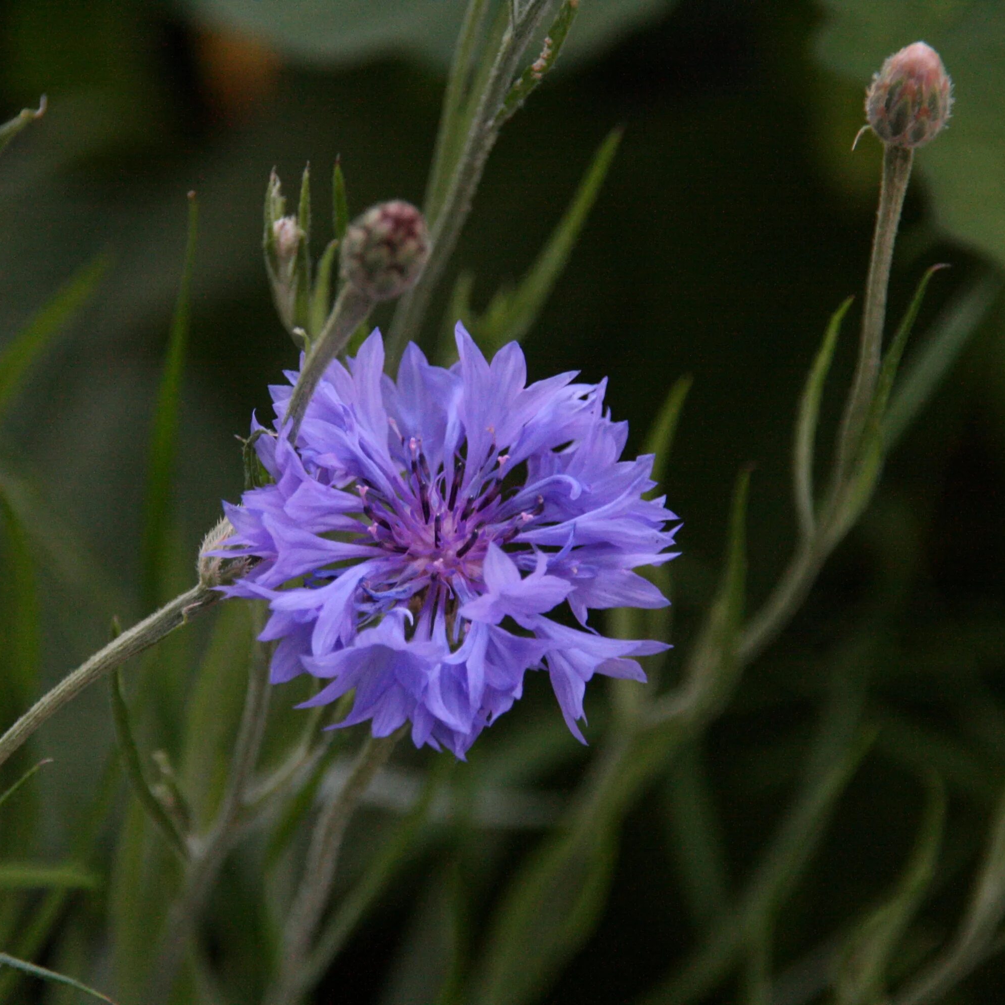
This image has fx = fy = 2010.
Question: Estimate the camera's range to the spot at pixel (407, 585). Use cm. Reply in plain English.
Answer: From the lens, the spot at pixel (407, 585) is about 19.7 centimetres away.

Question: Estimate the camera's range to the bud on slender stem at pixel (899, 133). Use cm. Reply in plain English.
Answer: From the lens, the bud on slender stem at pixel (899, 133) is about 20.2 centimetres away.

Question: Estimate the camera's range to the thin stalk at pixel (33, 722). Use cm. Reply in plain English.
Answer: From the lens, the thin stalk at pixel (33, 722) is about 18.0 centimetres away.

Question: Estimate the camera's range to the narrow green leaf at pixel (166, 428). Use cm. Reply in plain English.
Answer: From the lens, the narrow green leaf at pixel (166, 428) is about 23.7 centimetres away.

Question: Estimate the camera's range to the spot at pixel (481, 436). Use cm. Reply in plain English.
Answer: From the lens, the spot at pixel (481, 436) is about 20.1 centimetres away.

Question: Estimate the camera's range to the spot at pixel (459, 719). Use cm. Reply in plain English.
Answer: From the lens, the spot at pixel (459, 719) is about 18.3 centimetres away.

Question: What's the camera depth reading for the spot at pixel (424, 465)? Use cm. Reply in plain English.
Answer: The picture puts the spot at pixel (424, 465) at a depth of 20.6 centimetres.

